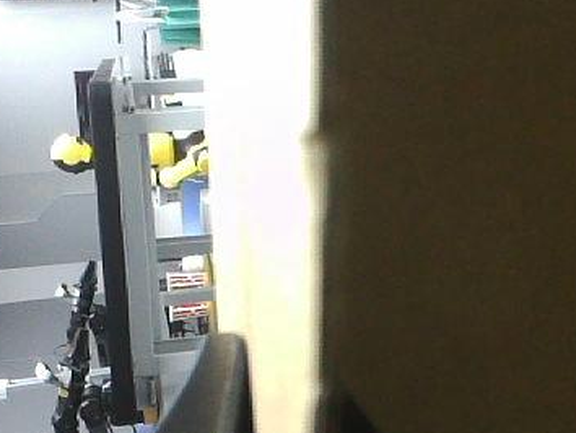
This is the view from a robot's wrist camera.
Q: Is the surface at (570, 378) less than 3 inches from the camera?
A: No.
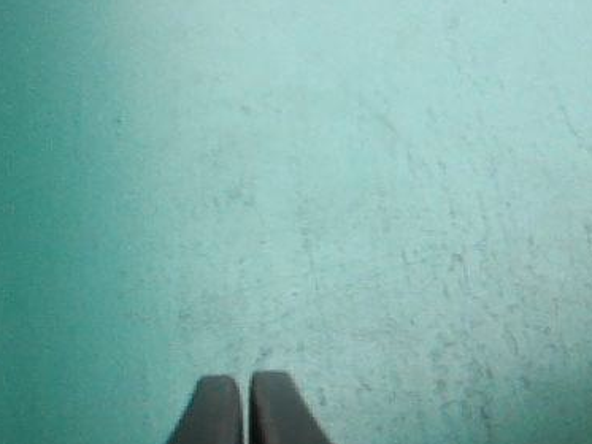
Q: Is the surface at (297, 435) less than 2 inches from the camera?
A: No.
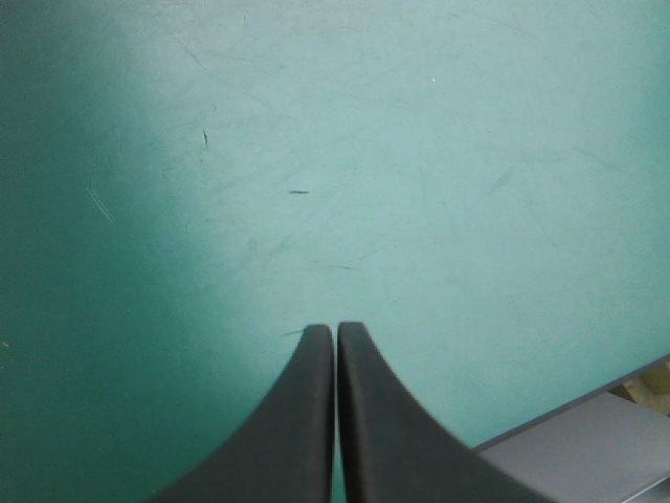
Q: Is the surface at (242, 296) less than 6.8 inches from the camera?
A: No.
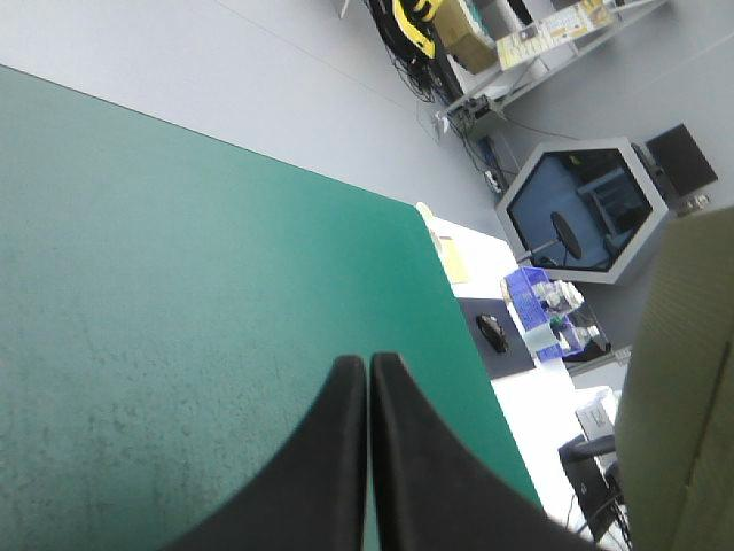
Q: Is the surface at (723, 158) less than 200 inches from the camera?
A: Yes.
